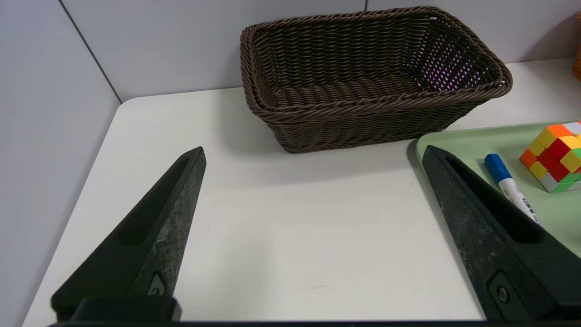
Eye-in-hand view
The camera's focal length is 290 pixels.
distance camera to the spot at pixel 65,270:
0.304 m
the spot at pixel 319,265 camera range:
0.295 m
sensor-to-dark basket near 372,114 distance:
0.311 m
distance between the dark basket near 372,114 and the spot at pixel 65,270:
0.363 m
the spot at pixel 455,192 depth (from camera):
0.095 m
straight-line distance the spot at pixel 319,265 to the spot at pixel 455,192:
0.223 m
